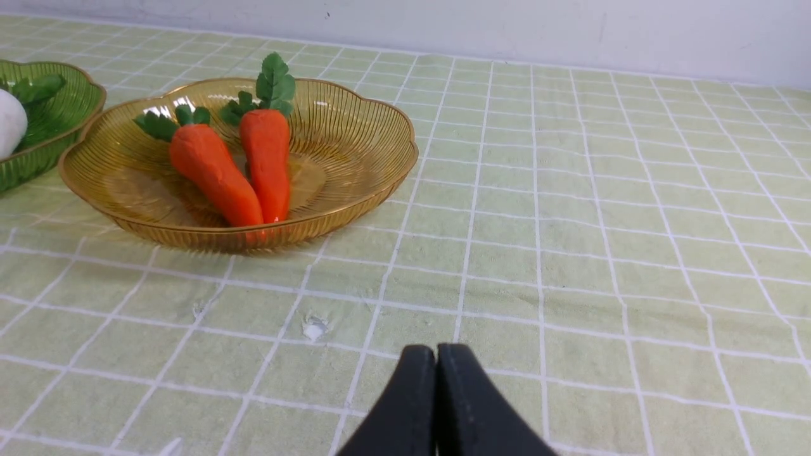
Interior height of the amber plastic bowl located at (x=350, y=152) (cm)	3.7
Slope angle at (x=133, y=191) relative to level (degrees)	24
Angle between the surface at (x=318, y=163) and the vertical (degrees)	88
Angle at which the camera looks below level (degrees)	34
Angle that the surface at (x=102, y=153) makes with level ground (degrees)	48
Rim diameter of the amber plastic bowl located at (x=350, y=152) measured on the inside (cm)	23.2
